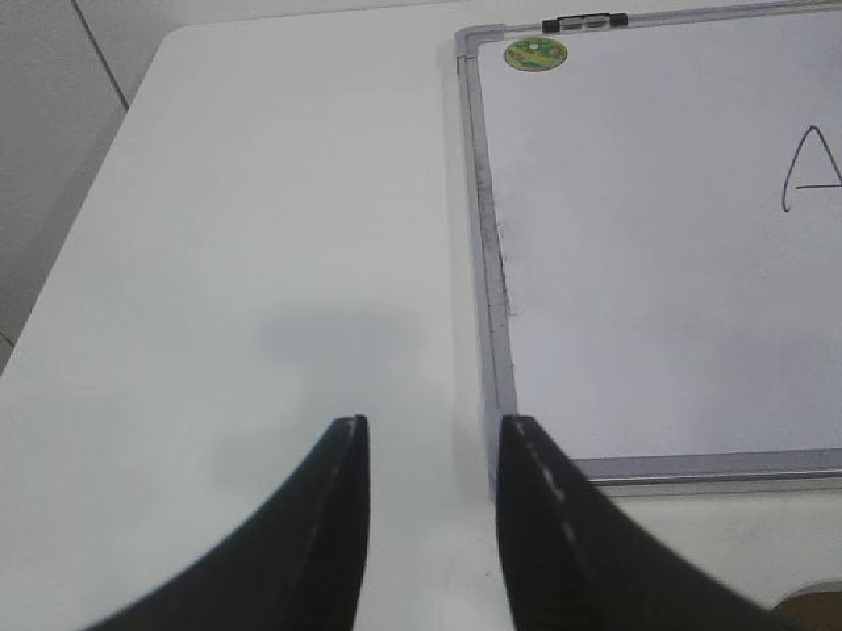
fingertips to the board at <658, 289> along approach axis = 280 millimetres
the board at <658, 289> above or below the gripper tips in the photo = above
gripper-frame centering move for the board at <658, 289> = 143 millimetres right / 67 millimetres down
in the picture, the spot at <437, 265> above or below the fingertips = above
